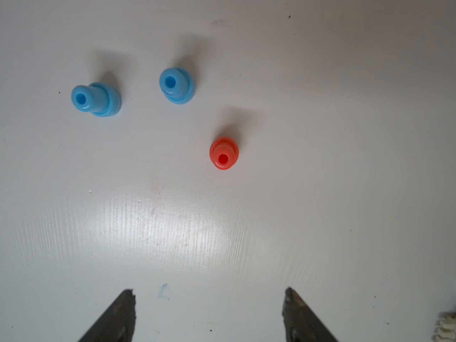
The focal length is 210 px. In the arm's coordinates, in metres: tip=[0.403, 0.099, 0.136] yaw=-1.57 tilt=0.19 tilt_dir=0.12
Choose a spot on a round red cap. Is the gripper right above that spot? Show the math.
Round red cap: at (223, 149)
Going straight down, the gripper lands at: (212, 201)
Error right in the picture ≈ 0.008 m
Error up in the picture ≈ 0.053 m
Picture right, in the arm's axes = (cos(yaw), sin(yaw)) = (cos(-1.57), sin(-1.57)) = (0.001, -1.000)
Picture up, in the arm's axes = (-sin(yaw), cos(yaw)) = (1.000, 0.001)
Move = error right × picture right + error up × picture up = 0.008 × (0.001, -1.000) + 0.053 × (1.000, 0.001) = (0.053, -0.008) m
New position = tip + move = (0.403, 0.099) + (0.053, -0.008) = (0.456, 0.091) m
Distance to move = √(0.053² + (-0.008)²) = 0.054 m
Lined up (within 0.02 m)? 0.054 ≥ 0.02, so no
